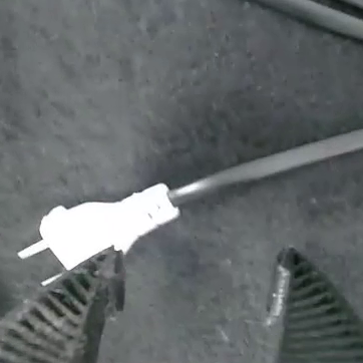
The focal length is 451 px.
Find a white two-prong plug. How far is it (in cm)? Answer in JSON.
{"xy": [99, 227], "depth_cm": 13.5}
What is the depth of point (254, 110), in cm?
12.1
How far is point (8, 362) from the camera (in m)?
0.086
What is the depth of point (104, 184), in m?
0.132
